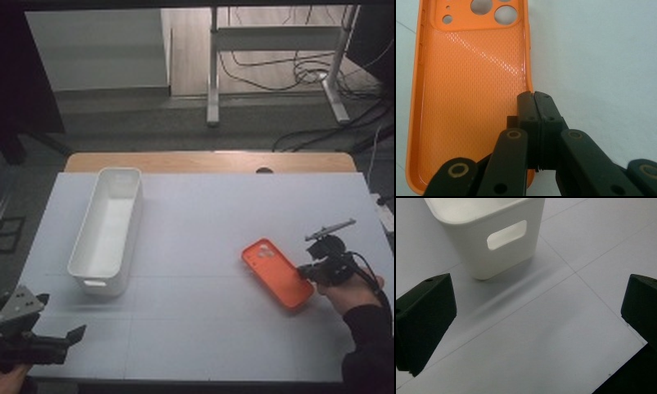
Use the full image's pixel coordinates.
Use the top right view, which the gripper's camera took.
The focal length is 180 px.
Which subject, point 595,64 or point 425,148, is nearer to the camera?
point 425,148

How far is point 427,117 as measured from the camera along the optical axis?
4.55 inches

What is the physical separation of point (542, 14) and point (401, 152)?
15.8 cm

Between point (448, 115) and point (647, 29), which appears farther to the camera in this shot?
point (647, 29)

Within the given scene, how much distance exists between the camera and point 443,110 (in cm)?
11.6

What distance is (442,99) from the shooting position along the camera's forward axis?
0.118m

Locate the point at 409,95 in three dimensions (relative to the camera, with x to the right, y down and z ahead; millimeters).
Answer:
(-97, -2, 141)

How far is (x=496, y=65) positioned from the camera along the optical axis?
4.77 inches

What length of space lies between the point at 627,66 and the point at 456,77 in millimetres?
125

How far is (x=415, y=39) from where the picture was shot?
0.150m

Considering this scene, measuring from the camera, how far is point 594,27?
0.143 meters

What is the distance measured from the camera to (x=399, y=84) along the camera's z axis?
5.63 inches

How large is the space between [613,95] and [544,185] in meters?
0.081

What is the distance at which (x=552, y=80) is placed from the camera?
0.137 meters

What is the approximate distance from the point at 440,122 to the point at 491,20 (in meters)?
0.081

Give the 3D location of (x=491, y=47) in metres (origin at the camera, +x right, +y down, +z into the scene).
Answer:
(-0.025, -0.036, 0.124)
